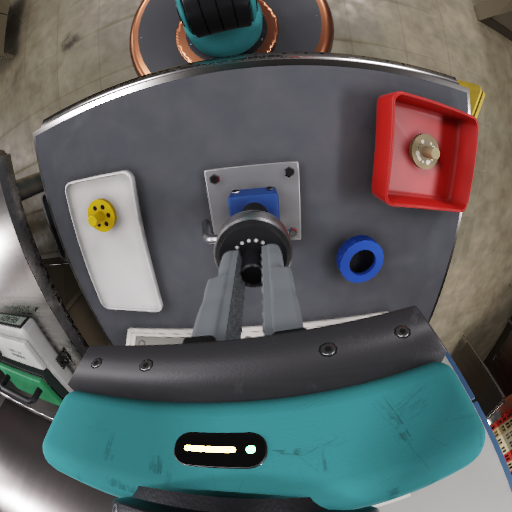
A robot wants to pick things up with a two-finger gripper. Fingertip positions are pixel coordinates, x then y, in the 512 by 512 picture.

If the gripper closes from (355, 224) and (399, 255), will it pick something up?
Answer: No

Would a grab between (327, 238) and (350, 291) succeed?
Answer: No

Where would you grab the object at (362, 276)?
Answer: [[333, 275], [383, 237]]

